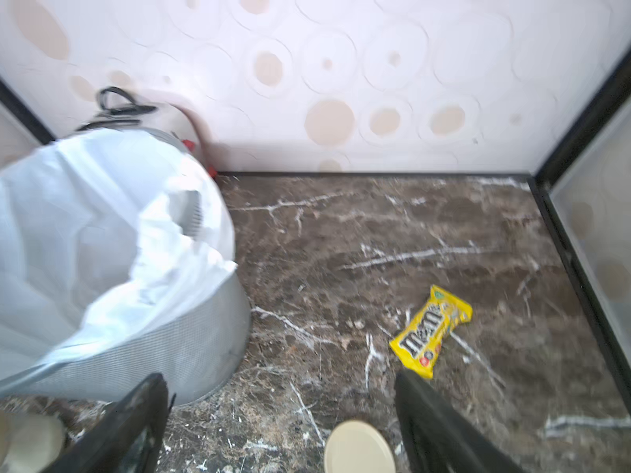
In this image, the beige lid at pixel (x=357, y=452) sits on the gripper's right.
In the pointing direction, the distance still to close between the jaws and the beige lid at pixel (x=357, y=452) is eleven centimetres.
